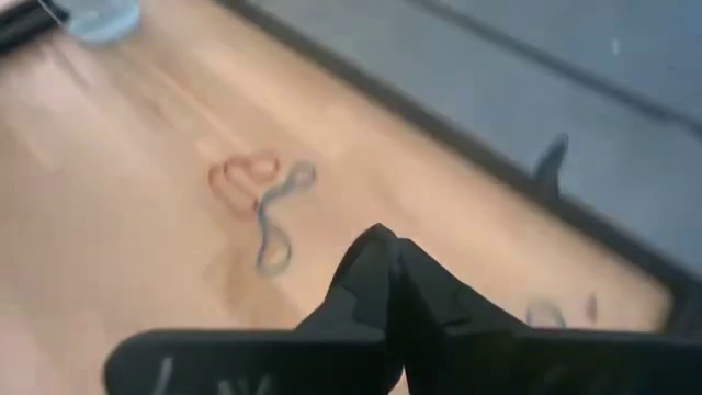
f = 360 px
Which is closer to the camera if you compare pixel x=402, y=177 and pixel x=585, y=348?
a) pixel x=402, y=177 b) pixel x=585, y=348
b
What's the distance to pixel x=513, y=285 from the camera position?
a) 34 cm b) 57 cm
a
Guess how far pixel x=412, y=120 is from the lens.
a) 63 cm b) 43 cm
b
